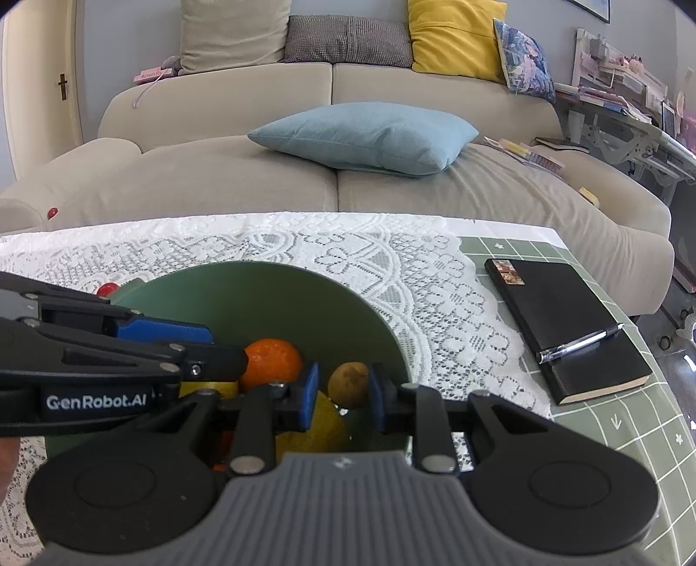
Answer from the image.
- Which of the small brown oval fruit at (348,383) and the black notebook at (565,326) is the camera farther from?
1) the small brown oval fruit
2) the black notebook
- 2
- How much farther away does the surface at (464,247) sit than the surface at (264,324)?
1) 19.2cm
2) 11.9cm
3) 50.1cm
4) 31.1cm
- 1
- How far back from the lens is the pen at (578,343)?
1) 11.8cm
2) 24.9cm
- 2
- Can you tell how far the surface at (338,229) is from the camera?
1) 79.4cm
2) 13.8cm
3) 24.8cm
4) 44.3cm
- 4
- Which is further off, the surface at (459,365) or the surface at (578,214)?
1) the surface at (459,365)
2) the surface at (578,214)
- 2
